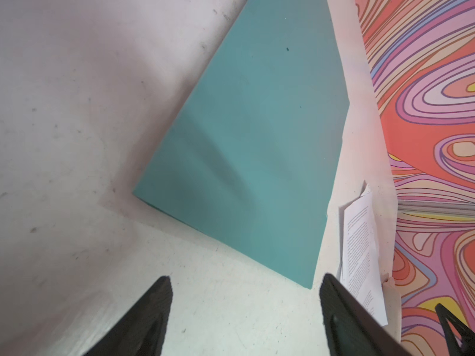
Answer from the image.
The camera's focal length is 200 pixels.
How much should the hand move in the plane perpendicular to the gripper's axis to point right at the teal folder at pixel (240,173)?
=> 0 mm to the left, then 16 mm up
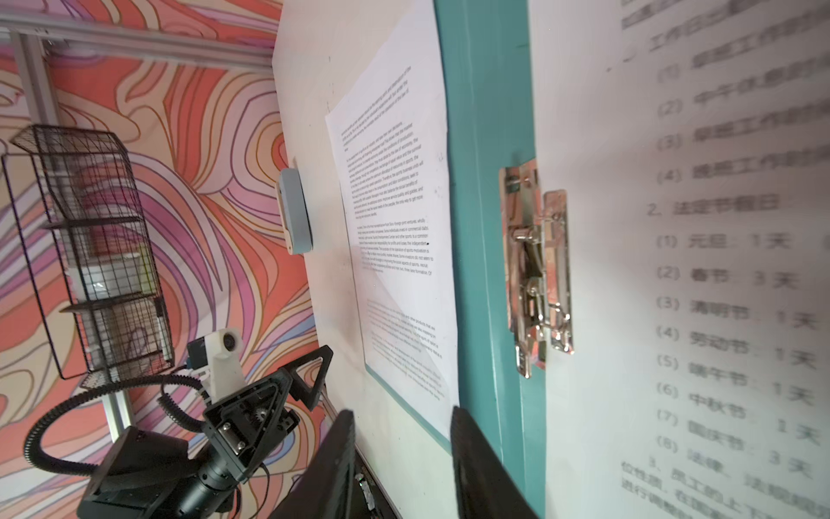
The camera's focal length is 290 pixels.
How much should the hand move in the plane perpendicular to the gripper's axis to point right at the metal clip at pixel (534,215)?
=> 68 mm to the right, then 42 mm up
